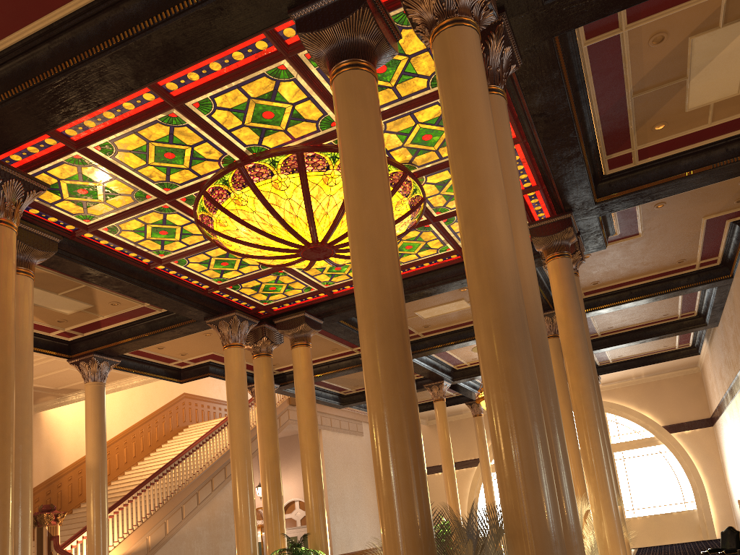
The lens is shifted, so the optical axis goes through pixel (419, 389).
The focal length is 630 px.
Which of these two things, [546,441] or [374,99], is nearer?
[546,441]

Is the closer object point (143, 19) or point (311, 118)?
point (143, 19)

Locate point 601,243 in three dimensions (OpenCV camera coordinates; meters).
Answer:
(2.86, -2.31, 9.98)

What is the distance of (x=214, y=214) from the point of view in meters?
7.60

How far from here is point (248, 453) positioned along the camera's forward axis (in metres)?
10.4

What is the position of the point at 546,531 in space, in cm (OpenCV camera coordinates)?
(76, 83, 368)

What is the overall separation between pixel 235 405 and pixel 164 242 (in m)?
3.00

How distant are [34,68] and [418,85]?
11.0 feet

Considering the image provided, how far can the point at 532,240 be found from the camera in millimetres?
8928

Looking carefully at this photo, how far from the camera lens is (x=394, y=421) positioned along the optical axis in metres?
4.12

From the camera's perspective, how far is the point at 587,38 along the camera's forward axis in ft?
19.5

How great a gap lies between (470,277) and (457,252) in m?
6.17

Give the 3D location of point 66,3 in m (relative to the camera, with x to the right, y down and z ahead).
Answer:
(-2.74, -2.94, 4.80)

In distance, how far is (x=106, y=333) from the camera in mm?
11462

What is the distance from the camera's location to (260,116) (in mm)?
6331

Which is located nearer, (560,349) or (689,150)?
(689,150)

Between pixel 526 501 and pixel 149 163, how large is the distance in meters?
5.69

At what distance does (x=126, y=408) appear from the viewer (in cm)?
1901

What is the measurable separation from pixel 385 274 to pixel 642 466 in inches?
858

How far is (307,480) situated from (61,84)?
6913mm

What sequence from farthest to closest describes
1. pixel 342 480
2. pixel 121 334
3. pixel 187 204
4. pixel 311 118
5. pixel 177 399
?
1. pixel 342 480
2. pixel 177 399
3. pixel 121 334
4. pixel 187 204
5. pixel 311 118

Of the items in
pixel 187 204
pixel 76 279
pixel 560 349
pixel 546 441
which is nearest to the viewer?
pixel 546 441

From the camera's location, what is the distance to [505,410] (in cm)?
384
